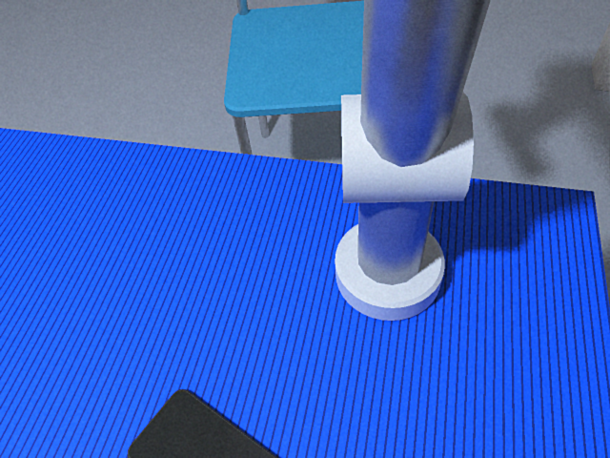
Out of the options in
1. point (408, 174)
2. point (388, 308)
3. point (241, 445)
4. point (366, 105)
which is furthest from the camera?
point (388, 308)

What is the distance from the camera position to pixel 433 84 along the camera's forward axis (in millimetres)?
300

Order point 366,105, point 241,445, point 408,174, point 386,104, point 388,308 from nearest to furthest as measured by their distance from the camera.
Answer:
point 386,104 → point 366,105 → point 408,174 → point 241,445 → point 388,308

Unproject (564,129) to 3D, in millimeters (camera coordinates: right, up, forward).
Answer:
(857, 329, 1737)

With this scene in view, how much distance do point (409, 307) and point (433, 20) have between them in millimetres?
321

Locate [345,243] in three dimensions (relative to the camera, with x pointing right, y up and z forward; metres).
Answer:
(0.043, -0.016, 0.560)

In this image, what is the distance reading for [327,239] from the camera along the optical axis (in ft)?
2.00

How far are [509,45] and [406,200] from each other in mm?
1887

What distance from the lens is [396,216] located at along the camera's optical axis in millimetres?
437

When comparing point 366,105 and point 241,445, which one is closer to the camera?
point 366,105

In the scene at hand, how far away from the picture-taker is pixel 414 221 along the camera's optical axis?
44.6 cm

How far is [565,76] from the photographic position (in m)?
1.89

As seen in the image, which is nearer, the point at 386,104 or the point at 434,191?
the point at 386,104

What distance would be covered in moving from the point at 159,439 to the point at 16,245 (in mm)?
317

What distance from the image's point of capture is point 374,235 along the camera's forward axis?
471 mm

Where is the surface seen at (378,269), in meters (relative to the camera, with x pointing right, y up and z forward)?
(0.071, -0.039, 0.509)

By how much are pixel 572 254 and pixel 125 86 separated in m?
1.86

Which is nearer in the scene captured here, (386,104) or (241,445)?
(386,104)

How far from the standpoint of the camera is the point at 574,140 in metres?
1.70

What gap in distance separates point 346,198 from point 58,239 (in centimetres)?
40.2

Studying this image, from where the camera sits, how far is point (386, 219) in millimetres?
444

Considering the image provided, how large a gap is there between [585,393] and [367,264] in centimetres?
23.1

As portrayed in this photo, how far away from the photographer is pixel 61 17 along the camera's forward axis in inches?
93.33
